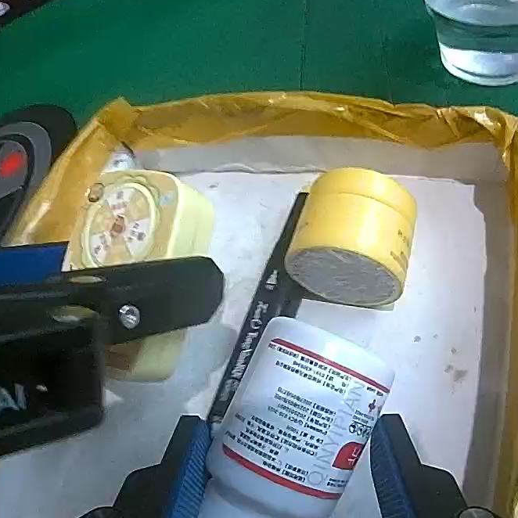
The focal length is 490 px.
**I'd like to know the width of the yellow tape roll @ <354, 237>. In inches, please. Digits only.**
1.5

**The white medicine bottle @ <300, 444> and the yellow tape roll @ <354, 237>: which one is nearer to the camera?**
white medicine bottle

